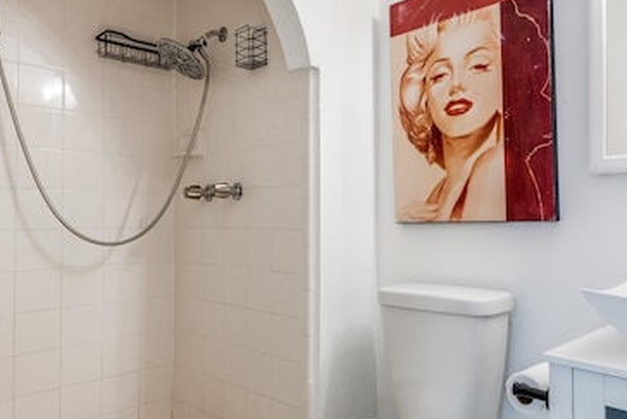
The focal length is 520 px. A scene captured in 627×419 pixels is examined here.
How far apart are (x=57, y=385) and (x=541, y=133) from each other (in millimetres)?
1999

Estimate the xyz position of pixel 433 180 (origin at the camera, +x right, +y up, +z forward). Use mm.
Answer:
(390, 94, 1636)

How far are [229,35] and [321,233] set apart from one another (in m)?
1.00

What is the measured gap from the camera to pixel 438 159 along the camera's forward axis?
1.62m

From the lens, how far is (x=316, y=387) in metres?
1.67

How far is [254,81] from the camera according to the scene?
6.71 ft

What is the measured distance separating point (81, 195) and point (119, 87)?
49cm

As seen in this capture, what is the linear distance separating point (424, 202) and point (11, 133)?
1.54m

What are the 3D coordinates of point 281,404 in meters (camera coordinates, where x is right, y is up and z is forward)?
(-0.10, -0.68, 1.82)

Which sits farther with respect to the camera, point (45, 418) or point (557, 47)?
point (45, 418)

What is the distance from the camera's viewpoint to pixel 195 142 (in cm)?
234

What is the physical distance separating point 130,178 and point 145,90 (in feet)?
1.31

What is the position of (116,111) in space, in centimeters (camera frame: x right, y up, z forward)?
(-81, 41, 233)

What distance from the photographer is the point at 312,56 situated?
1.67 metres

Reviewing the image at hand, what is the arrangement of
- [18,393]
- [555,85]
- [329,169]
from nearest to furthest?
[555,85] < [329,169] < [18,393]

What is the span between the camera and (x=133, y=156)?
7.77 feet

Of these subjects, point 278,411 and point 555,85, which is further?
point 278,411

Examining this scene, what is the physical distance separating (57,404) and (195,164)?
3.57 ft

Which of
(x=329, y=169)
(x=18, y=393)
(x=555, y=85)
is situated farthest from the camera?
(x=18, y=393)

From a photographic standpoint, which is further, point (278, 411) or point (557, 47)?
point (278, 411)

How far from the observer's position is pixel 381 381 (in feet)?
6.00

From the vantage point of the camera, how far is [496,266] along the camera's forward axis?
1481 millimetres

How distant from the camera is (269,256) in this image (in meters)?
1.90
